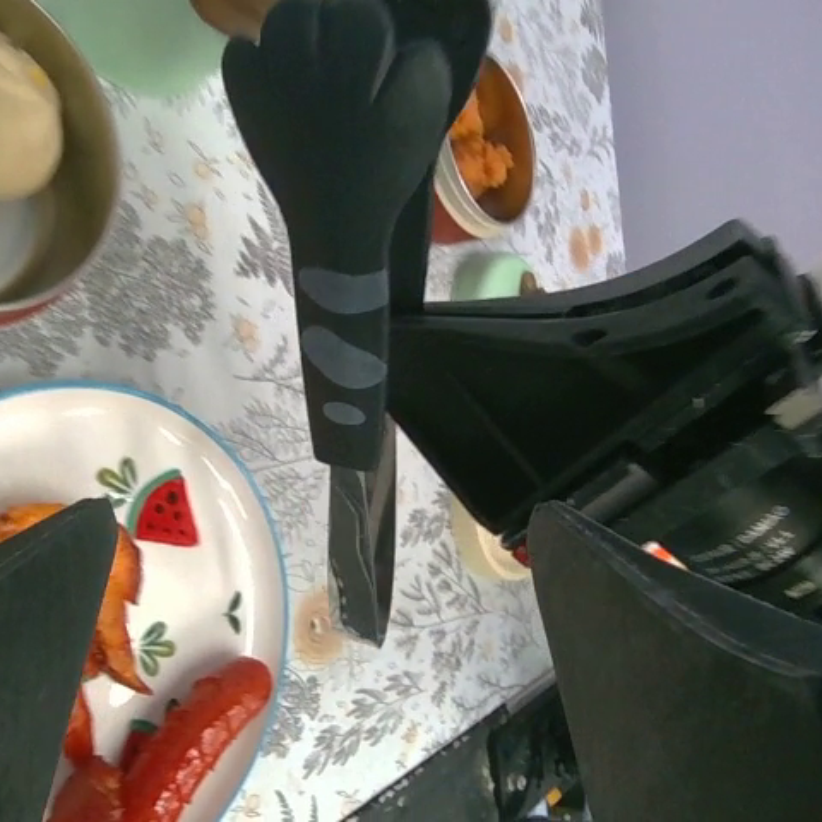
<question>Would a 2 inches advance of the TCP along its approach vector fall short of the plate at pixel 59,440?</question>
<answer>Yes.</answer>
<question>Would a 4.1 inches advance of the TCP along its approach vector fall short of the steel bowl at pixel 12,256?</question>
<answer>Yes.</answer>
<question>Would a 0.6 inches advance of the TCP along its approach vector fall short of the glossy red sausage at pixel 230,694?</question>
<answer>Yes.</answer>
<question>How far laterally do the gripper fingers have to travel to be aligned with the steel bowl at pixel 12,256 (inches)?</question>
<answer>Approximately 4.6 inches left.</answer>
